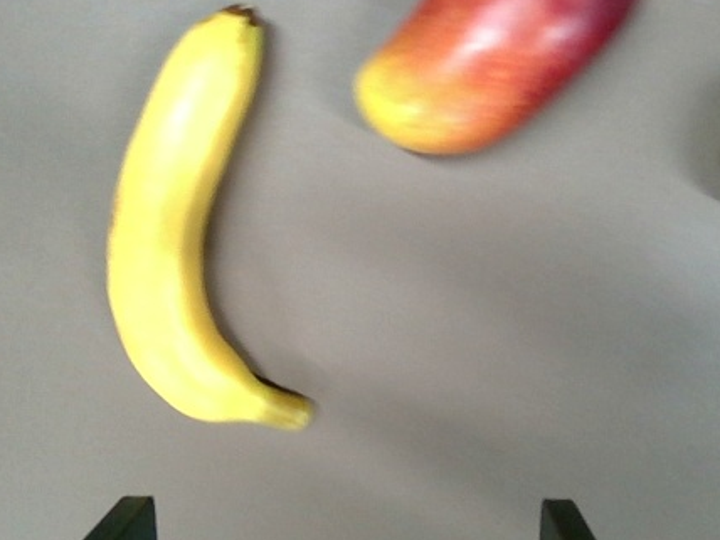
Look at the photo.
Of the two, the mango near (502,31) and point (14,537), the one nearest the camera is the mango near (502,31).
